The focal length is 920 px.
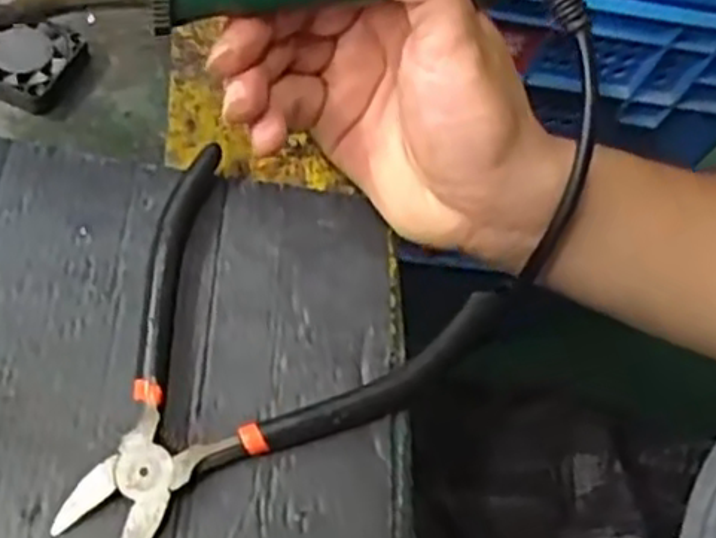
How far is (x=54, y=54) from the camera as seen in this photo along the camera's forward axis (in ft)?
1.182

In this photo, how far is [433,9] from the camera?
0.297 m

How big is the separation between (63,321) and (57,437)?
4.2 centimetres

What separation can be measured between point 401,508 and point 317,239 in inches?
4.05

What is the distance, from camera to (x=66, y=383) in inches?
11.74

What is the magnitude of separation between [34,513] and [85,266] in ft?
0.288

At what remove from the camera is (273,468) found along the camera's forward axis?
299mm

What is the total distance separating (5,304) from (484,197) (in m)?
0.171

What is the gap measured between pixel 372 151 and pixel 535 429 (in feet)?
0.553

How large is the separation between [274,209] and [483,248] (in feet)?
0.265

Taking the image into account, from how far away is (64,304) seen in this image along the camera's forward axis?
0.311 metres

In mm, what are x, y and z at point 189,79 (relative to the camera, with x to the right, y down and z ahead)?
(-71, -79, 378)

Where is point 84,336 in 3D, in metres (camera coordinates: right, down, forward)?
(-0.094, 0.023, 0.309)

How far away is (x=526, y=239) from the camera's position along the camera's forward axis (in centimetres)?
35.0

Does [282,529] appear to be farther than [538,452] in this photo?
No

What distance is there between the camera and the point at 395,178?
13.82 inches

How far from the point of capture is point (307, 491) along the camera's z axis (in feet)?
0.975

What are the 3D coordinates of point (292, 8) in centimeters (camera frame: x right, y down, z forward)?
(-2.3, -9.0, 31.2)

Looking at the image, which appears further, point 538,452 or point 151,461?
point 538,452

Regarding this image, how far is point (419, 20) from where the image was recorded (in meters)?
0.304
